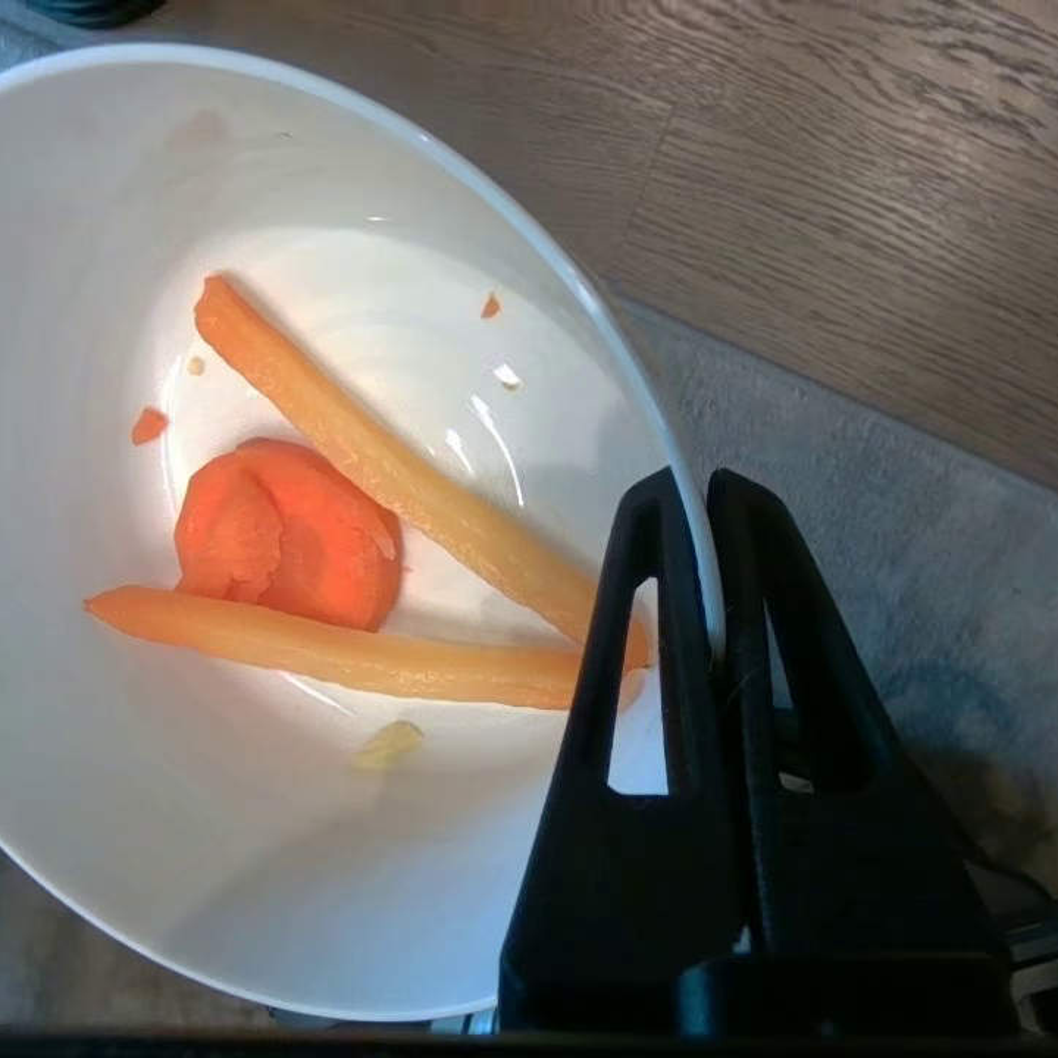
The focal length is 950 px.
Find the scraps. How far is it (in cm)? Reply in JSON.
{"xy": [288, 537], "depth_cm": 14.6}
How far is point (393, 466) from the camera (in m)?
0.14
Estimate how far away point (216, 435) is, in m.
0.15
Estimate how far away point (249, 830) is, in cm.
14.8
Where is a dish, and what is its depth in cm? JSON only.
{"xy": [47, 691], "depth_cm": 14.2}
